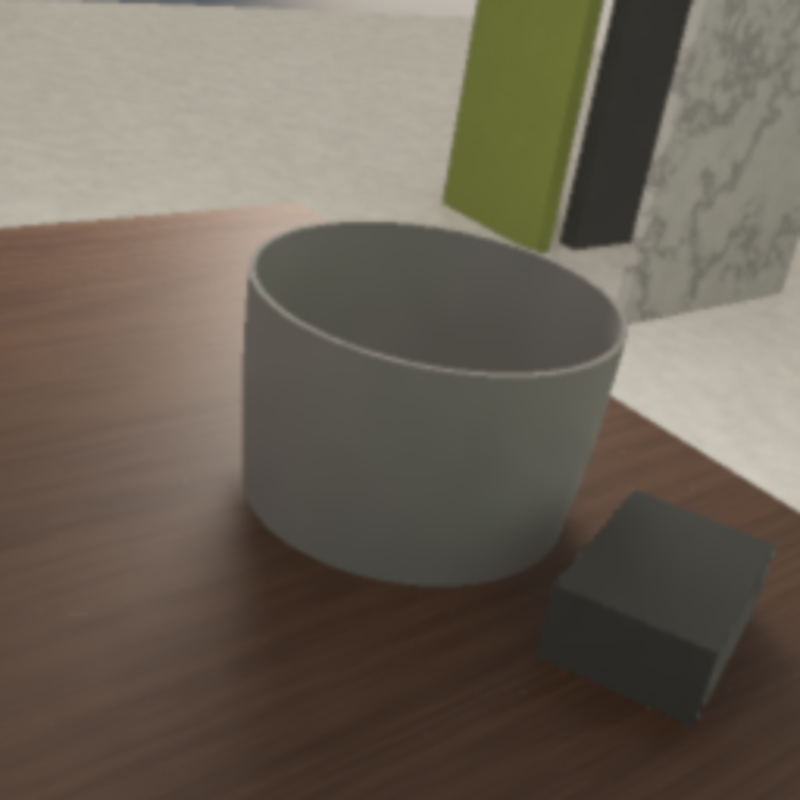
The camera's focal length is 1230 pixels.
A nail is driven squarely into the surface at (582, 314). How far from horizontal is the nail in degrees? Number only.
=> 1
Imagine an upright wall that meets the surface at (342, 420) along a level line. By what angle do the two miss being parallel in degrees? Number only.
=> 3
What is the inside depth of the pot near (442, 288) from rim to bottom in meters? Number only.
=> 0.133
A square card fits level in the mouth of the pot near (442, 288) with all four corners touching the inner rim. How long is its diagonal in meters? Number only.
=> 0.210
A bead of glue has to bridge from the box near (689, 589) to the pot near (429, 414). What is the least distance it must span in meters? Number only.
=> 0.028
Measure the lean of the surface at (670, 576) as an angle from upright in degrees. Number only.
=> 90
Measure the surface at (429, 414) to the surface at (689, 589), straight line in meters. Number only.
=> 0.163
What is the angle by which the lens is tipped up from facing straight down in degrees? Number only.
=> 63
